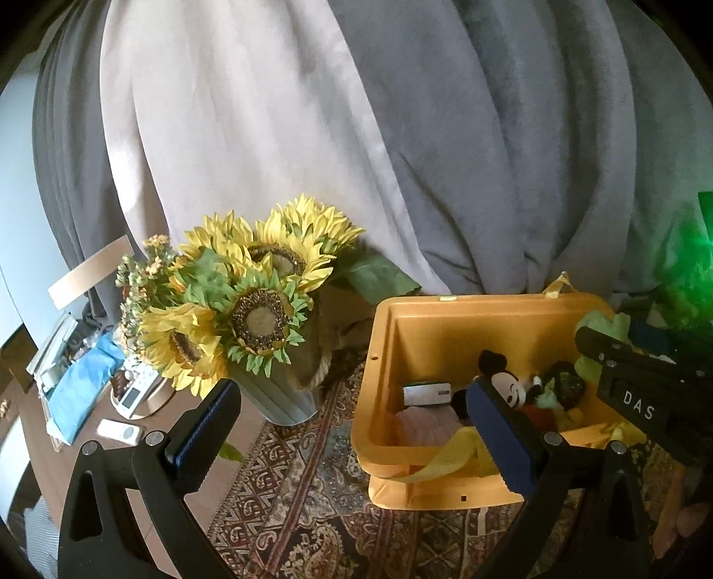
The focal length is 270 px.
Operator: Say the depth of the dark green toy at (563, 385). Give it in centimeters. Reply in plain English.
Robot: I'd estimate 24.2cm.
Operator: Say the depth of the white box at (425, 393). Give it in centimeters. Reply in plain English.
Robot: I'd estimate 26.9cm.
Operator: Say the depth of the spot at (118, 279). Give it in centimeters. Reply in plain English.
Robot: I'd estimate 21.2cm.
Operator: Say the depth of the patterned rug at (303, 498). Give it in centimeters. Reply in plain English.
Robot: I'd estimate 24.8cm.
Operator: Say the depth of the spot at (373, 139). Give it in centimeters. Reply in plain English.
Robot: I'd estimate 32.3cm.
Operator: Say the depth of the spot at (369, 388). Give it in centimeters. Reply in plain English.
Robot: I'd estimate 20.7cm.
